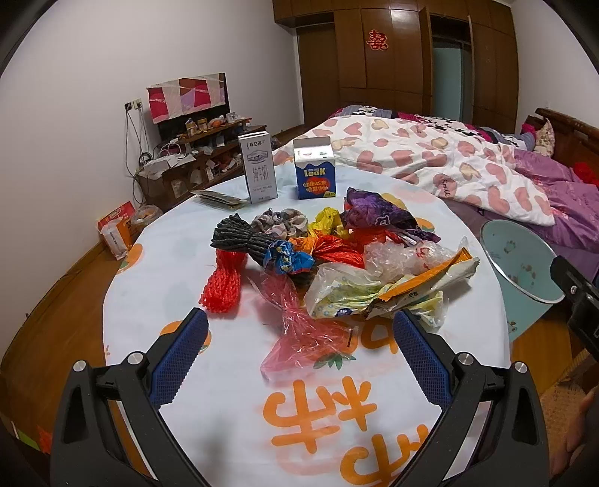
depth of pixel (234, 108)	2.4 metres
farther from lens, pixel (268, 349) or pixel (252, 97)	Pixel (252, 97)
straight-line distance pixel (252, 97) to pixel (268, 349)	3.3 metres
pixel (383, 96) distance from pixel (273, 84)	1.7 metres
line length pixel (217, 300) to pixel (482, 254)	0.4 metres
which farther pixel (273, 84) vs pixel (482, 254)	Pixel (273, 84)
